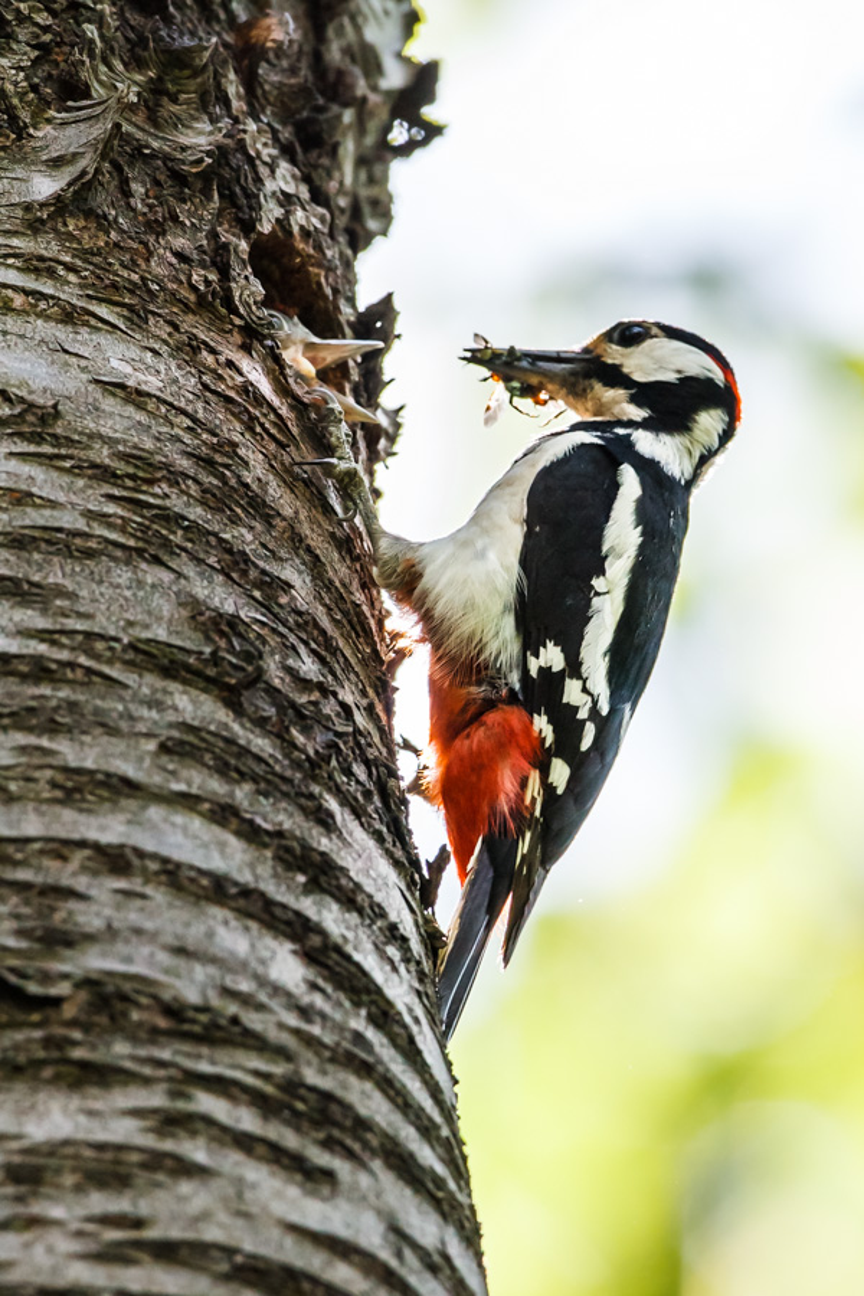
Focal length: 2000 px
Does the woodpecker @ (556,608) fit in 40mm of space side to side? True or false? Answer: False
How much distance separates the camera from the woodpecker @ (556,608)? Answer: 551mm
